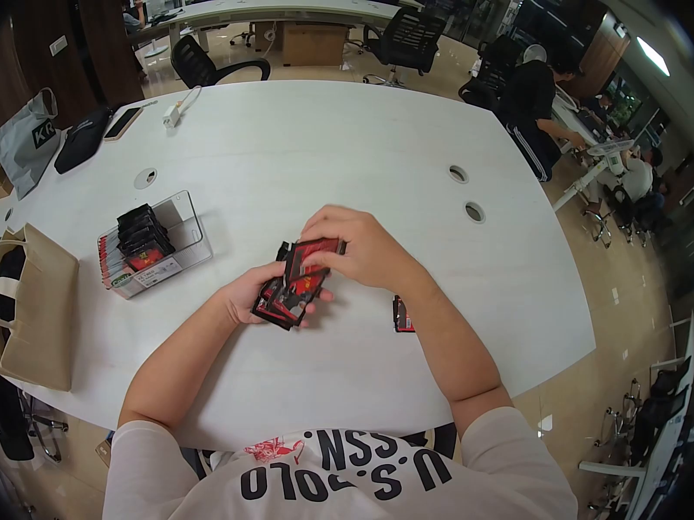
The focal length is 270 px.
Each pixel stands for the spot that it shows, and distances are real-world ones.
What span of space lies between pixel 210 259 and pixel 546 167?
2.050 meters

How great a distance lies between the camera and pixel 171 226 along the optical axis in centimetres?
43.3

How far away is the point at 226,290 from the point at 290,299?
0.101 meters

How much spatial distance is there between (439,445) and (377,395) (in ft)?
0.955

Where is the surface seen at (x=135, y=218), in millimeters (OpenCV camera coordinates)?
(-342, -68, 326)

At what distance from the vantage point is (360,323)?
1.401 ft

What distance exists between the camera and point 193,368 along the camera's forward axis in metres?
0.297

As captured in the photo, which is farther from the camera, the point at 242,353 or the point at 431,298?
the point at 242,353

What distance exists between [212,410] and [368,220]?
35.7 cm

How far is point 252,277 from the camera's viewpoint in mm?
343

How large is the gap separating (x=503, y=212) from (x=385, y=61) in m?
1.934

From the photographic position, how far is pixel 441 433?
0.496 meters

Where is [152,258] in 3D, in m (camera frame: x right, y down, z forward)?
(-0.302, -0.002, 0.333)

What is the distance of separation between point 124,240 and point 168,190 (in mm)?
207

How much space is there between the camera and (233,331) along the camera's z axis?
0.366m

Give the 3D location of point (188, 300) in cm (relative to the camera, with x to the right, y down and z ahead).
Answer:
(-26.0, 6.8, 37.8)

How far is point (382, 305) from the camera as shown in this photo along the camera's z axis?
44.7 cm

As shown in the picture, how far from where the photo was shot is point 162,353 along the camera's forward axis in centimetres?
28.9

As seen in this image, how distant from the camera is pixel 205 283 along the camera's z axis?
404 mm
